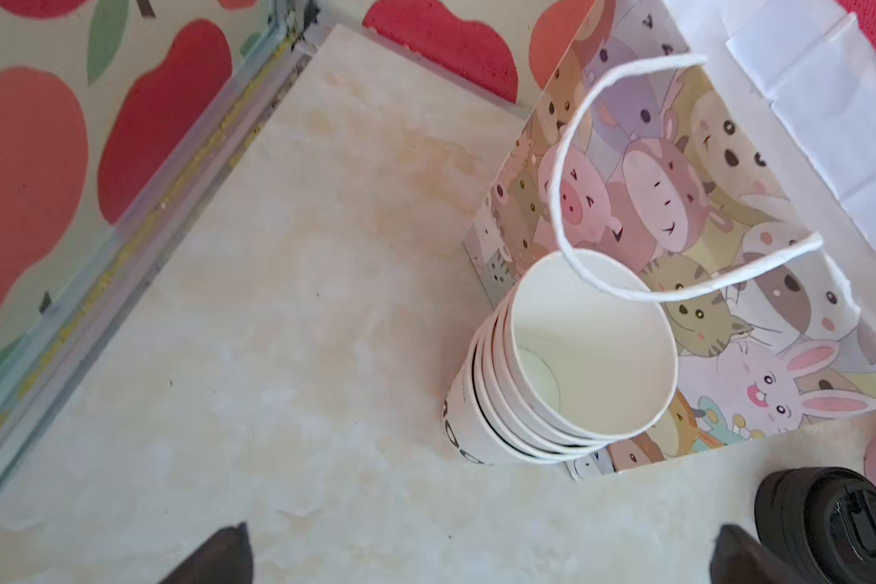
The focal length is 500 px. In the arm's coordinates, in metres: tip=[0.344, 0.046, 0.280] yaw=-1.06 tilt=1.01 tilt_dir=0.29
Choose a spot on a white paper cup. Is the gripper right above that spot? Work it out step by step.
White paper cup: at (567, 442)
Where the gripper would land: (347, 556)
Offset right in the image ≈ 0.083 m
Offset up in the image ≈ 0.043 m
Image right, in the arm's axes = (cos(yaw), sin(yaw)) = (cos(-1.06), sin(-1.06)) = (0.489, -0.872)
Image up, in the arm's axes = (-sin(yaw), cos(yaw)) = (0.872, 0.489)
Move = offset right · image right + offset up · image up = 0.083 · (0.489, -0.872) + 0.043 · (0.872, 0.489) = (0.078, -0.051) m
New position = tip + move = (0.344, 0.046) + (0.078, -0.051) = (0.422, -0.005) m
Length of the move = √(0.078² + (-0.051)²) = 0.093 m
Lined up (within 0.02 m)? 0.093 ≥ 0.02, so no
